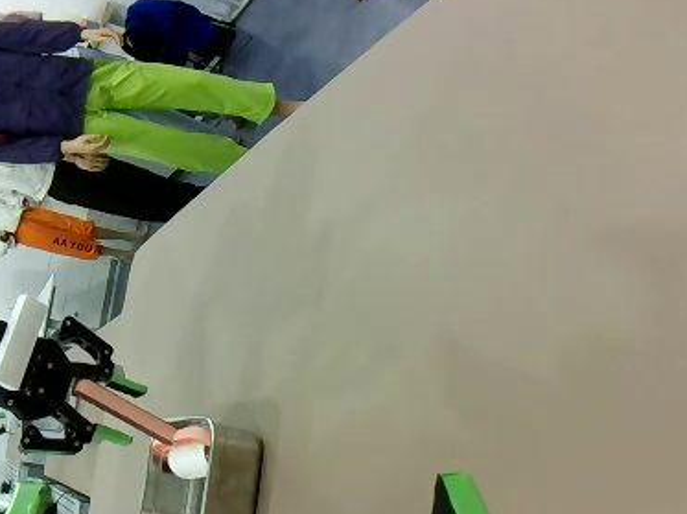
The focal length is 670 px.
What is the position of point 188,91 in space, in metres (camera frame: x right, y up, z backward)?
(-0.538, 0.599, -2.301)

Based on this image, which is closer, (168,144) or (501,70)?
(501,70)

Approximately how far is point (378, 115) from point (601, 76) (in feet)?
0.807

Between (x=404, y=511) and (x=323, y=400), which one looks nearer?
(x=404, y=511)

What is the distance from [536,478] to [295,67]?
2.905 meters

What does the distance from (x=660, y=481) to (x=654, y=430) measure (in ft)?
0.080

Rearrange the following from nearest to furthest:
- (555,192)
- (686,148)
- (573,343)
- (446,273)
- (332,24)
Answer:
1. (686,148)
2. (573,343)
3. (555,192)
4. (446,273)
5. (332,24)

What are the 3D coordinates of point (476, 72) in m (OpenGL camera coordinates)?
(0.100, 0.137, -0.481)

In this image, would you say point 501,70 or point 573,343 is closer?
point 573,343

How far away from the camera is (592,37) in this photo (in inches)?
15.19

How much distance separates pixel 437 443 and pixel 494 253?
12.4 cm

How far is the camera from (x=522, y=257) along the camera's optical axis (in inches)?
15.50

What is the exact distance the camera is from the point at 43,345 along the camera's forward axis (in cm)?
55.9

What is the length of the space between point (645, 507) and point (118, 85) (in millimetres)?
2252

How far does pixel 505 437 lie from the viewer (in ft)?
1.186

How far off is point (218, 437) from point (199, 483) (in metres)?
0.154

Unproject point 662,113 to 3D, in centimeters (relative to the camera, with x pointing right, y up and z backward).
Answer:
(17.3, 7.9, -32.9)

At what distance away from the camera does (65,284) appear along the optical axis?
4352mm

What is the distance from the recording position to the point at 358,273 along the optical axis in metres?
0.544

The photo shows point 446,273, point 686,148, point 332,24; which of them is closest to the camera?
point 686,148

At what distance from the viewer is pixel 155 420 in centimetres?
61.0

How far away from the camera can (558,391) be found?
340 millimetres

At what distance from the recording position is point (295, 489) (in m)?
0.528
